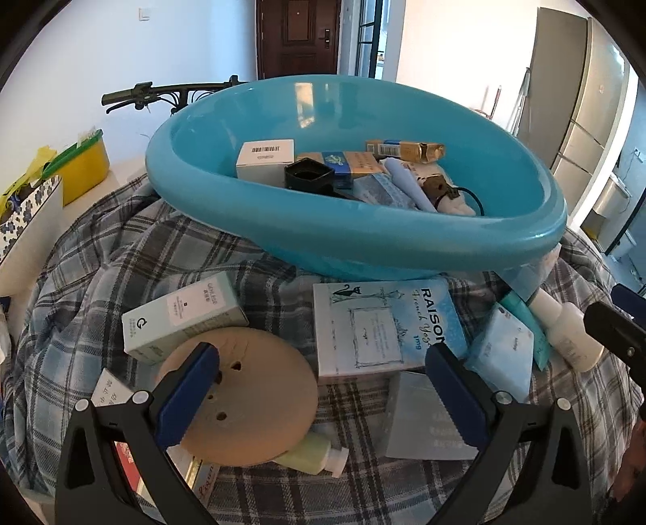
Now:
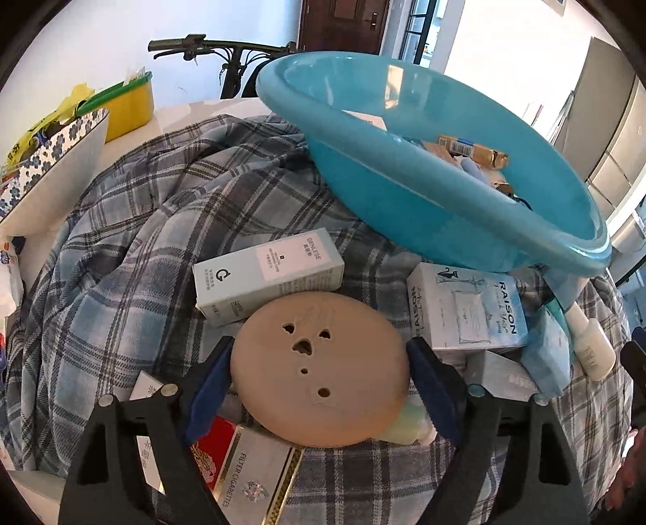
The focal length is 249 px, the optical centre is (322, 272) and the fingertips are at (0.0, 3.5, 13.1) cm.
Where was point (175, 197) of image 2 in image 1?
[113, 254]
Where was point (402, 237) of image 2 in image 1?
[300, 261]
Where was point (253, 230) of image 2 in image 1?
[171, 275]
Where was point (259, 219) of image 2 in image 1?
[174, 265]
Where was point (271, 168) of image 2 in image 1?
[179, 217]
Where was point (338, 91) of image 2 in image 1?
[244, 126]
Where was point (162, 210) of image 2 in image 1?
[103, 267]
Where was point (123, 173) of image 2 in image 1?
[76, 236]
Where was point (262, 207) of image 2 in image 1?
[176, 254]
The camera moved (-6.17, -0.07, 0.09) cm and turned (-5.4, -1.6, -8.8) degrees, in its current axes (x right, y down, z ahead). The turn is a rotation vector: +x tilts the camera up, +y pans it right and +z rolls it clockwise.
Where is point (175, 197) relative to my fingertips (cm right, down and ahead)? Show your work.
Match in image 1: (113, 254)
Lens distortion: too large to triangulate
Depth ≈ 16.4 cm
Right of the camera ≈ -11.6 cm
Down from the camera ≈ -5.9 cm
Offset = (right, down, depth) - fingertips = (-11.6, -5.9, 16.4) - (0.0, 3.5, 13.1) = (-11.6, -9.4, 3.3) cm
Between the fingers? no
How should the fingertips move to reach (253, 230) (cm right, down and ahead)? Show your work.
Match in image 1: (171, 275)
Lens distortion: too large to triangulate
Depth ≈ 16.3 cm
Right of the camera ≈ -4.7 cm
Down from the camera ≈ -2.9 cm
Offset = (right, down, depth) - fingertips = (-4.7, -2.9, 16.3) - (0.0, 3.5, 13.1) = (-4.7, -6.4, 3.2) cm
Between the fingers? no
